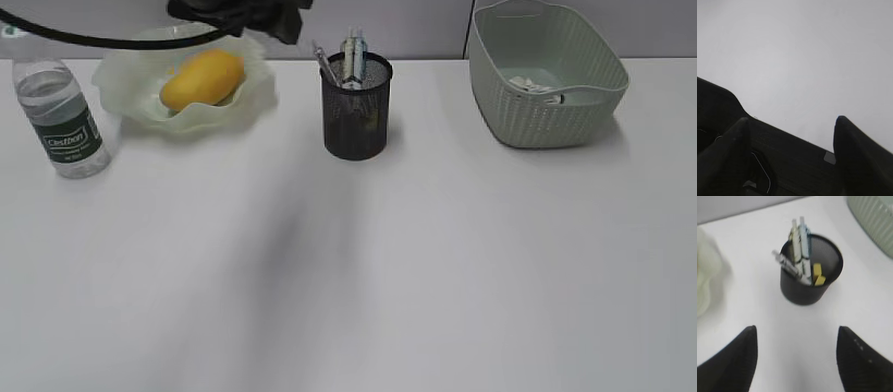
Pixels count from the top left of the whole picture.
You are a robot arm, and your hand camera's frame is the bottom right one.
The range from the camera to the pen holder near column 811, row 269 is 327 millimetres.
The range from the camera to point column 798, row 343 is 318 millimetres.
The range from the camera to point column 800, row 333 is 323 millimetres.
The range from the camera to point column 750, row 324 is 321 millimetres.
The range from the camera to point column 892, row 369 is 76 millimetres.
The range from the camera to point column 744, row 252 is 358 millimetres.
